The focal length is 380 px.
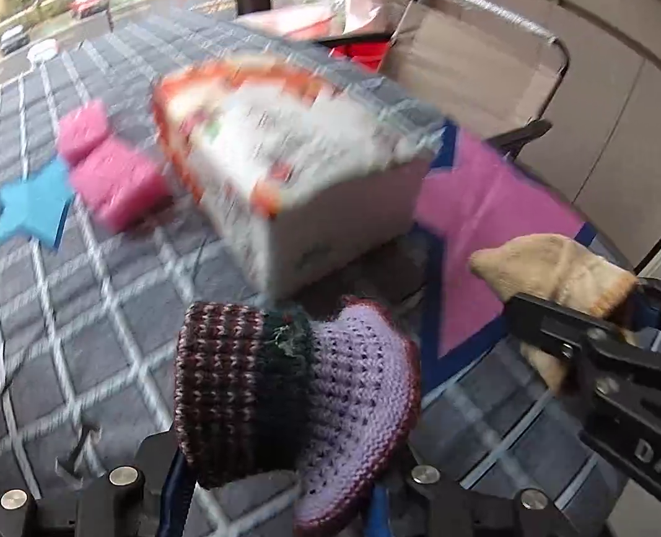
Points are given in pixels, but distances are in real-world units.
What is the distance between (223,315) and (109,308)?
0.120m

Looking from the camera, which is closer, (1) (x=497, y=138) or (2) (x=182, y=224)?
(2) (x=182, y=224)

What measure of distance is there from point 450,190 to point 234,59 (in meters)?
0.161

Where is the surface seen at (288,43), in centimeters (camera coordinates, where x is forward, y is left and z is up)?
(36.1, 3.5, 24.7)

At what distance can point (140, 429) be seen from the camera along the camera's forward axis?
0.137m

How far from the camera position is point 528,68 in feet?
2.026

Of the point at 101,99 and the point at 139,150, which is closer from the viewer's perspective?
the point at 139,150

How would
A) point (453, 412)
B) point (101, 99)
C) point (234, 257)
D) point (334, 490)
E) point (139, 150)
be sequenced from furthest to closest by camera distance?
point (101, 99) → point (139, 150) → point (234, 257) → point (453, 412) → point (334, 490)

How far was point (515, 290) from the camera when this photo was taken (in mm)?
145

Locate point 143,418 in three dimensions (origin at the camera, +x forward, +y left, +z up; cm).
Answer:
(14.1, 8.0, -6.4)

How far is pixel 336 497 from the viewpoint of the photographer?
0.242 ft

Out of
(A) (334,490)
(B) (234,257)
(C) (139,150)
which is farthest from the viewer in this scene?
(C) (139,150)

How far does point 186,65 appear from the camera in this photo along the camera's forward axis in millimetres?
347

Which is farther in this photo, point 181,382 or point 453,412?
point 453,412

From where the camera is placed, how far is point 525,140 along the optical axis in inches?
21.87

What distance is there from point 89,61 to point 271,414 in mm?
537

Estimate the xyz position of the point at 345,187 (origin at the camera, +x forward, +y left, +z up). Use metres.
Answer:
(0.154, -0.007, 0.033)

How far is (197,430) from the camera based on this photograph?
77mm

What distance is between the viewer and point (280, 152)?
154mm

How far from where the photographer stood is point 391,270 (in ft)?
0.658

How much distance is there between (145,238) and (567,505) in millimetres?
264

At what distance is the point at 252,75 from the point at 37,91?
1.234ft

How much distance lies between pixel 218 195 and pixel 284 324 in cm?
9.8
